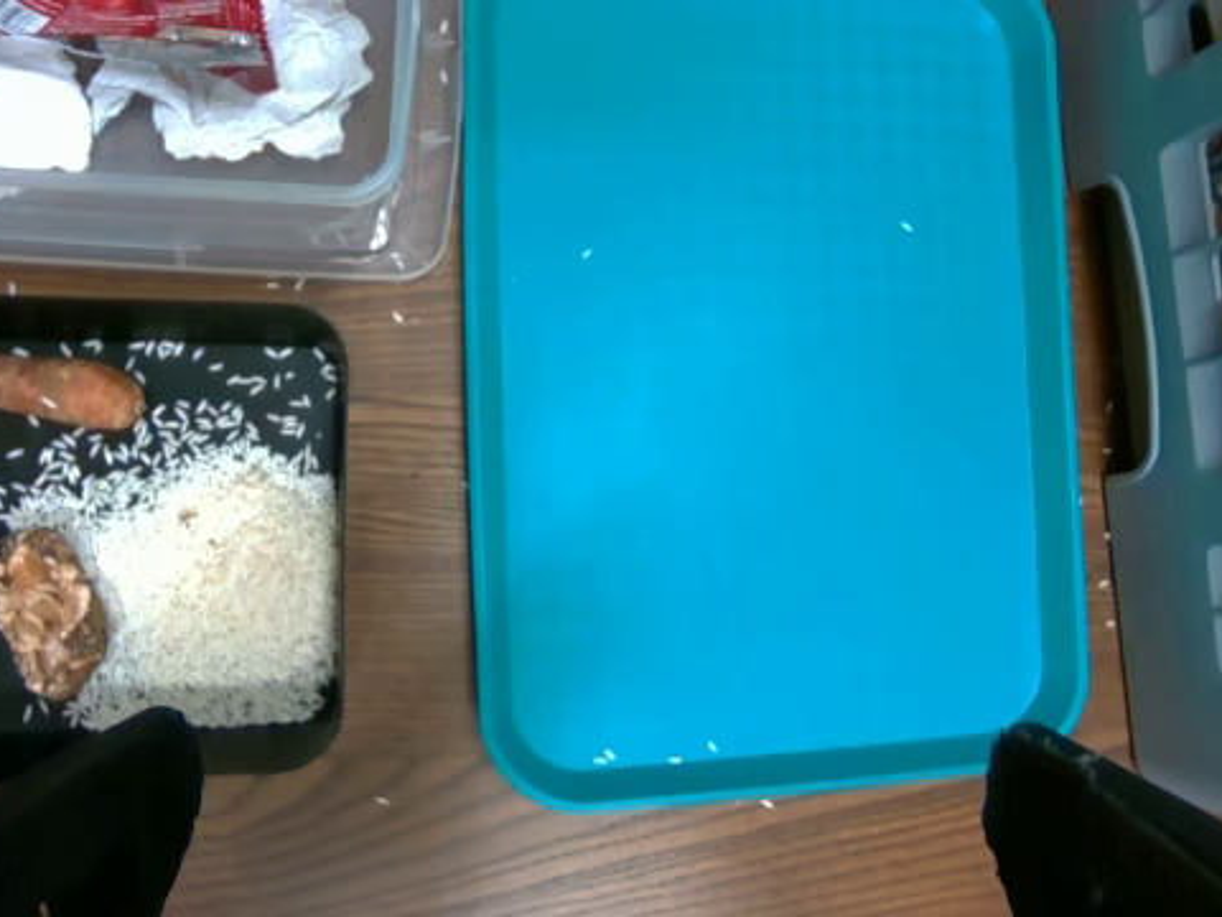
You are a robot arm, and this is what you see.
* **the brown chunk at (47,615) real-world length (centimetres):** 6.5
